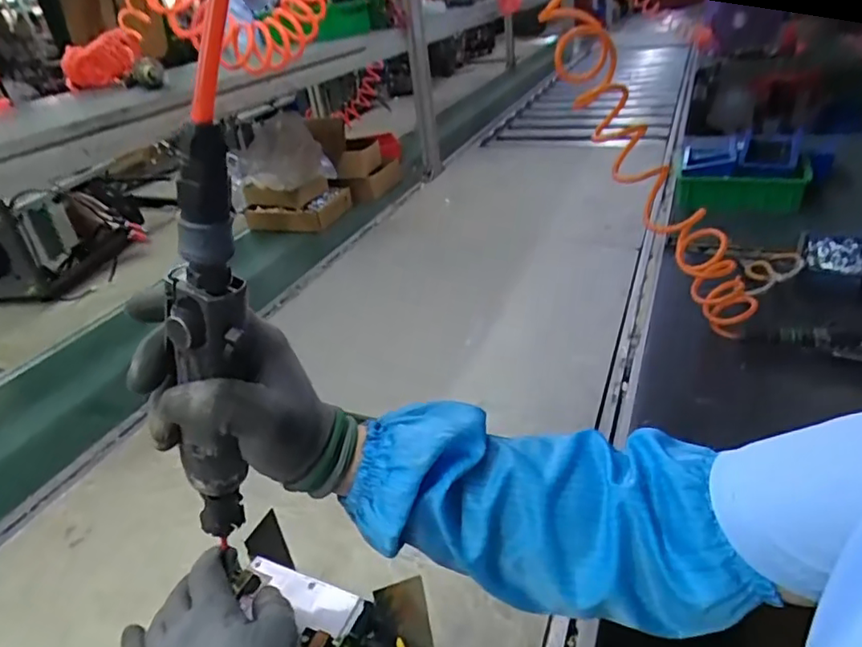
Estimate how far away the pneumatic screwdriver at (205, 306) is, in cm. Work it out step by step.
Edge pixels: (202, 123), (208, 534)
True size across the view ≈ 22.6 cm
Size in pixels = √((208 − 202)² + (534 − 123)²) = 411 px
Focal length ≈ 560 px
Distance from the camera = focal length × true size / size in pixels = 560 × 22.6 / 411 = 30.8 cm
